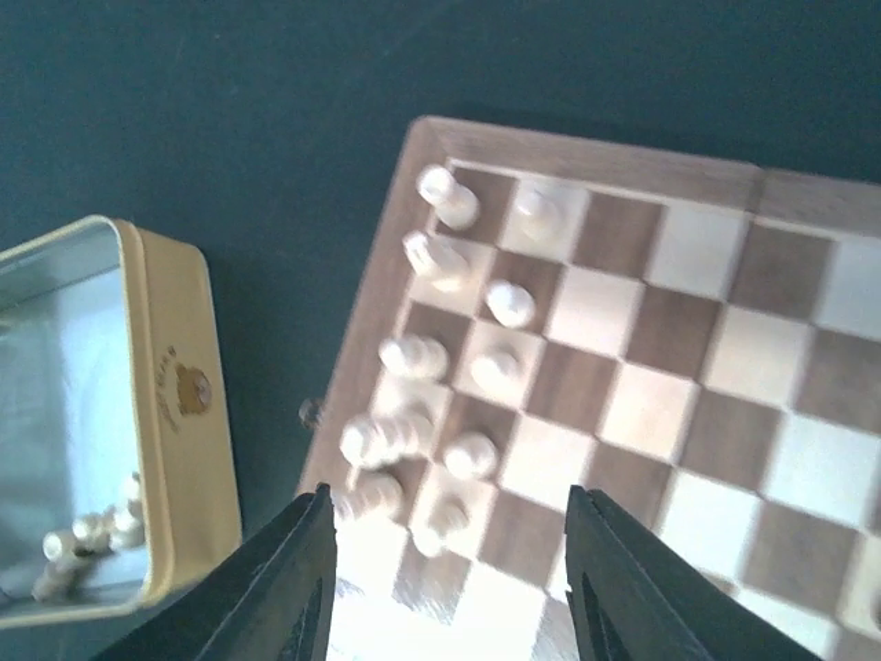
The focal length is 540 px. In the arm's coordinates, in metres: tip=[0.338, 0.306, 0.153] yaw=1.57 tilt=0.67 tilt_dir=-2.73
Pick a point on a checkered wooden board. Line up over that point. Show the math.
Checkered wooden board: at (698, 351)
Where the gripper would land: (542, 462)
Gap right in the image ≈ 0.057 m
Gap up in the image ≈ 0.040 m
Image right, in the arm's axes = (cos(yaw), sin(yaw)) = (cos(1.57), sin(1.57)) = (0.001, 1.000)
Image up, in the arm's axes = (-sin(yaw), cos(yaw)) = (-1.000, 0.001)
Move = gap right · image right + gap up · image up = 0.057 · (0.001, 1.000) + 0.040 · (-1.000, 0.001) = (-0.040, 0.057) m
Goal = tip + move = (0.338, 0.306) + (-0.040, 0.057) = (0.298, 0.363) m
Length of the move = √((-0.040)² + 0.057²) = 0.070 m
Lined up before moving (within 0.02 m)? 0.070 ≥ 0.02, so no
